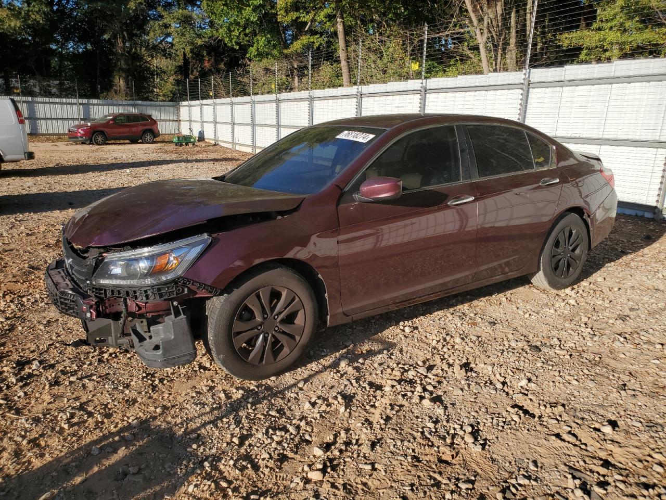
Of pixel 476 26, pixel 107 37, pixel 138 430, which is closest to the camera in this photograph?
pixel 138 430

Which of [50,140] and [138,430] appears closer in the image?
[138,430]

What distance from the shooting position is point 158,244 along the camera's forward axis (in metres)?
3.05

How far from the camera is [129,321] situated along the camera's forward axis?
310 centimetres

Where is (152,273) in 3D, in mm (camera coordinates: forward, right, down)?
(2975, -1039, 136)

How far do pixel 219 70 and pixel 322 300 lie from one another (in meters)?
39.9

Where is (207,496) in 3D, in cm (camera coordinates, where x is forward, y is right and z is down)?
(245, -59, 117)

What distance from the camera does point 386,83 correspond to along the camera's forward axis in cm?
1327

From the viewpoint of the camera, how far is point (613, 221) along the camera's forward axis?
5520 millimetres

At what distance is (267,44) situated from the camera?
3431cm

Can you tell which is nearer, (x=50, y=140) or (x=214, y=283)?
(x=214, y=283)

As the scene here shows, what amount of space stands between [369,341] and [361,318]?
1.00 ft

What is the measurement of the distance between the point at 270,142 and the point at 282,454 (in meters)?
17.5

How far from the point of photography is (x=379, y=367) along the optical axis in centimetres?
366

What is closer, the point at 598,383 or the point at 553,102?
the point at 598,383

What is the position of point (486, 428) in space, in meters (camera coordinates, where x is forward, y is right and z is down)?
(2.96, 0.88, 1.02)

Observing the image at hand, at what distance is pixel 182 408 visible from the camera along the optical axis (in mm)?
3156

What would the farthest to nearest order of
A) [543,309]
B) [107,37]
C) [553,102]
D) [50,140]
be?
[107,37]
[50,140]
[553,102]
[543,309]

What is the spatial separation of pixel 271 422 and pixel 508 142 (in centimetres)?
313

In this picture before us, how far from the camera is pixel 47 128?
29.7 metres

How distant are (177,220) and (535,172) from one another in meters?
3.17

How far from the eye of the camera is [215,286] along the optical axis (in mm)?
3062

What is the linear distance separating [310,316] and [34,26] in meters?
39.4
